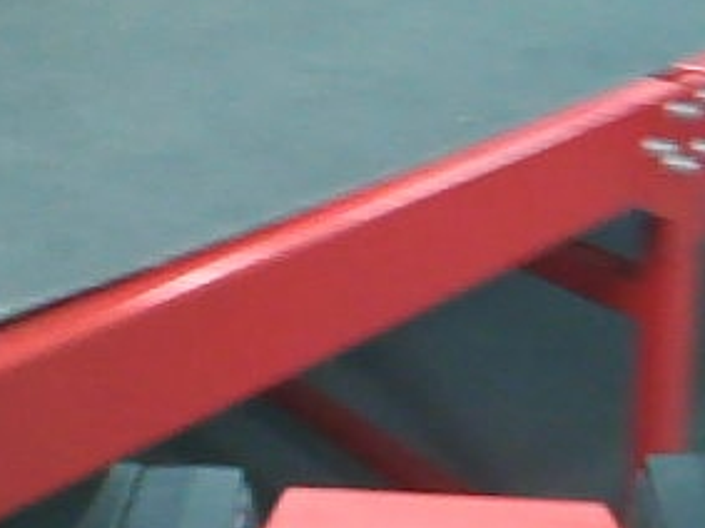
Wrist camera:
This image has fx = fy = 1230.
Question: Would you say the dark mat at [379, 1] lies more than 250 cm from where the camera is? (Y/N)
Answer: N.

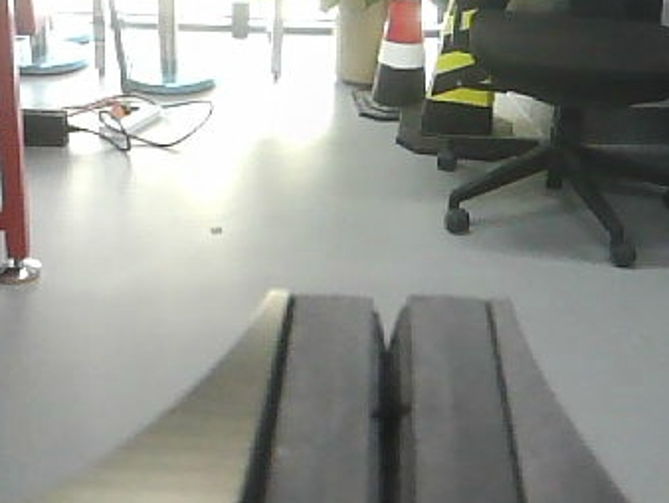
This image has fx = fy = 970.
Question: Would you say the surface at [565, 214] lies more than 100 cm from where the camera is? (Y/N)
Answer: Y.

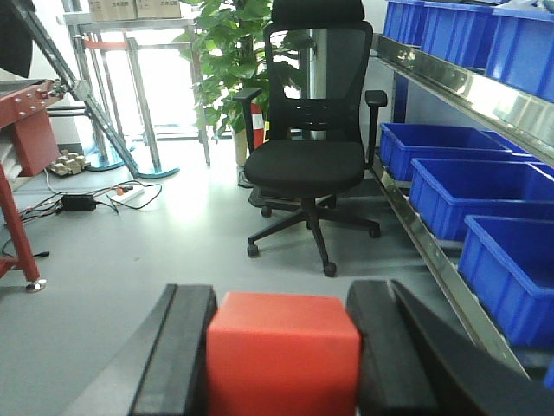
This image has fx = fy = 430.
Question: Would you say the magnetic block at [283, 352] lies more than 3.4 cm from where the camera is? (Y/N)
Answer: Y.

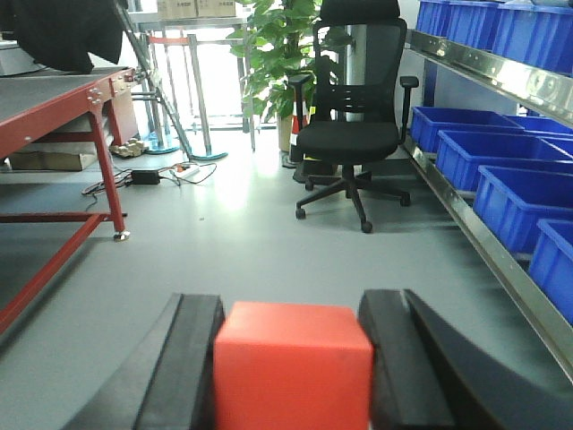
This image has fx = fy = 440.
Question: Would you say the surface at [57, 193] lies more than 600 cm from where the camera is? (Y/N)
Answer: N.

